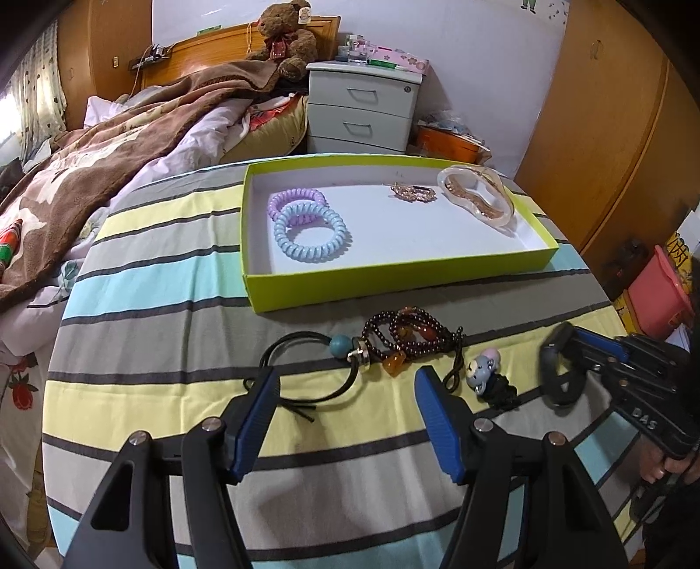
- Of the surface at (x=384, y=469) and the surface at (x=563, y=268), which is a longer way from the camera?
- the surface at (x=563, y=268)
- Which is further off, the surface at (x=195, y=166) or the surface at (x=155, y=354)?
- the surface at (x=195, y=166)
- Can you tell how far the surface at (x=484, y=118) is from the camera, in centimeters?
- 97.6 centimeters
- farther from camera: the surface at (x=441, y=205) or the surface at (x=559, y=335)?
- the surface at (x=441, y=205)
- What is the distance between the surface at (x=484, y=118) and the surface at (x=441, y=205), measured point to point, in centimeters?
- 123.2 centimeters
